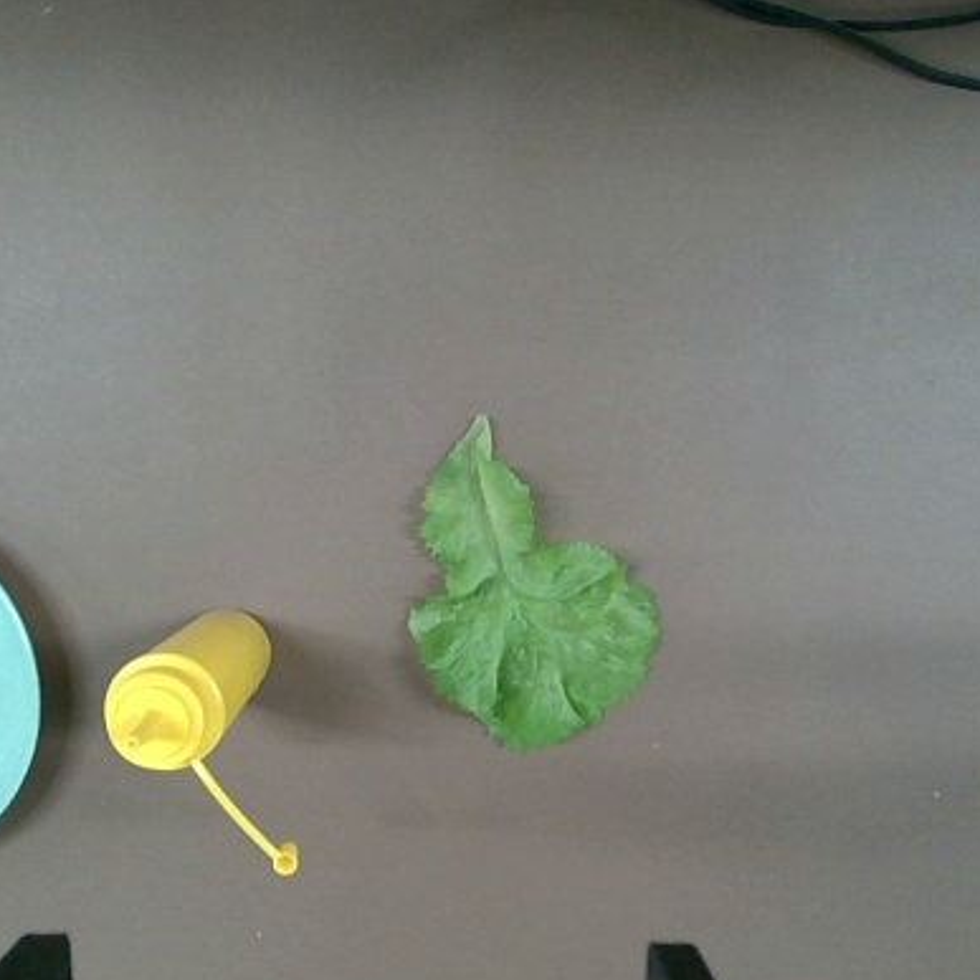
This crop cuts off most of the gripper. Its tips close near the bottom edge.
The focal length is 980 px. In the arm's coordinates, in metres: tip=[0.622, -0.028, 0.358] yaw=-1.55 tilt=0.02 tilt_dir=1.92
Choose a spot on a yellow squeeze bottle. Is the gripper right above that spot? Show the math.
Yellow squeeze bottle: at (181, 692)
Spot straight below the gripper: (417, 639)
Error right in the picture ~ -0.087 m
Error up in the picture ~ 0.002 m
Picture right, in the arm's axes = (cos(yaw), sin(yaw)) = (cos(-1.55), sin(-1.55)) = (0.021, -1.000)
Picture up, in the arm's axes = (-sin(yaw), cos(yaw)) = (1.000, 0.021)
Move = error right * picture right + error up * picture up = -0.087 * (0.021, -1.000) + 0.002 * (1.000, 0.021) = (0.000, 0.087) m
New position = tip + move = (0.622, -0.028) + (0.000, 0.087) = (0.622, 0.059) m
Distance to move = sqrt(0.000**2 + 0.087**2) = 0.087 m
Lined up (within 0.02 m)? 0.087 >= 0.02, so no
